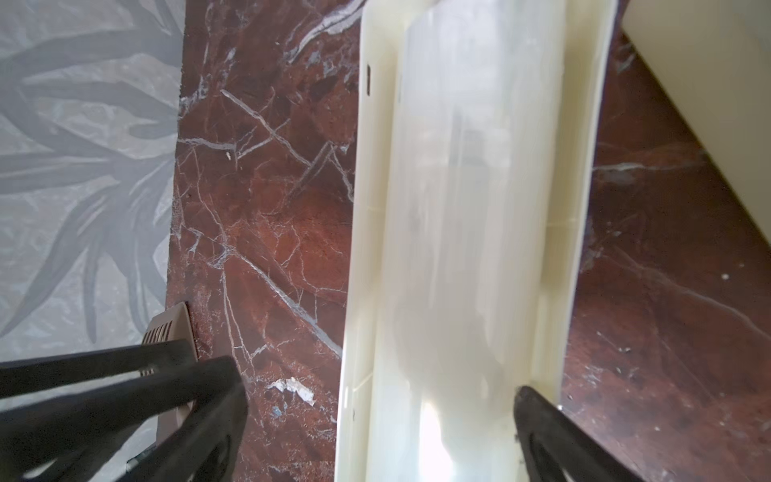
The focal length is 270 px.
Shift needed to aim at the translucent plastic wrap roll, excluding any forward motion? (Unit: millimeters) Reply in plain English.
The in-plane displacement between the gripper axis and the translucent plastic wrap roll amounts to 37 millimetres right and 96 millimetres up.
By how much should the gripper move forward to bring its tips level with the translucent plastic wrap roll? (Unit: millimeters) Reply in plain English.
The remaining forward travel before the fingers are even with the translucent plastic wrap roll is 52 millimetres.
